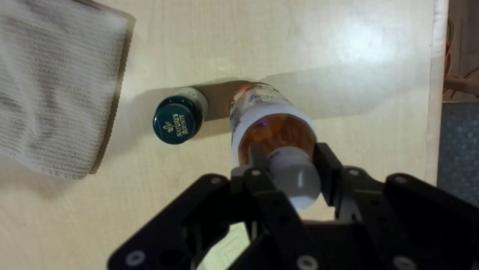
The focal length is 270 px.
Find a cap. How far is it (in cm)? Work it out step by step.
Pixel: (175, 128)
Edge pixels: (153, 128), (194, 119)
Span in the image = sqrt((194 - 153)^2 + (128 - 119)^2) = 42 px
Actual span ≈ 4.1 cm
Depth = focal length * actual span / span in the image = 270 * 4.1 / 42 = 26.4 cm
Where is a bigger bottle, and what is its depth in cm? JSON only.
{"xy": [270, 123], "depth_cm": 19.2}
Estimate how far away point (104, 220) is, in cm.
41.9
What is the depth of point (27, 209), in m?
0.411
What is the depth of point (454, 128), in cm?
70.4
